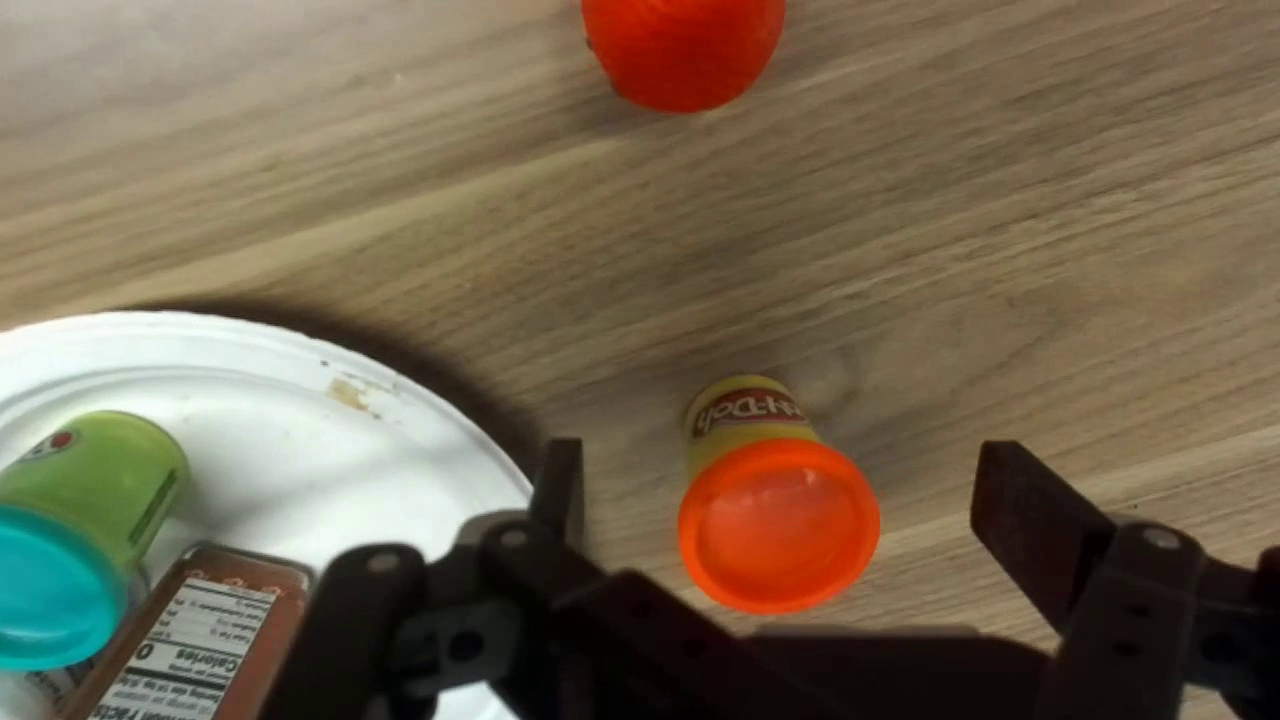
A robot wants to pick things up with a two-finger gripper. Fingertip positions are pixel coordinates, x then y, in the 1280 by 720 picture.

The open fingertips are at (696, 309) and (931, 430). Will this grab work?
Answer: No

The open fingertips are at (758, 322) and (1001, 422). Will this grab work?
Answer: No

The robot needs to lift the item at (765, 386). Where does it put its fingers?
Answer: [[638, 509], [885, 432]]

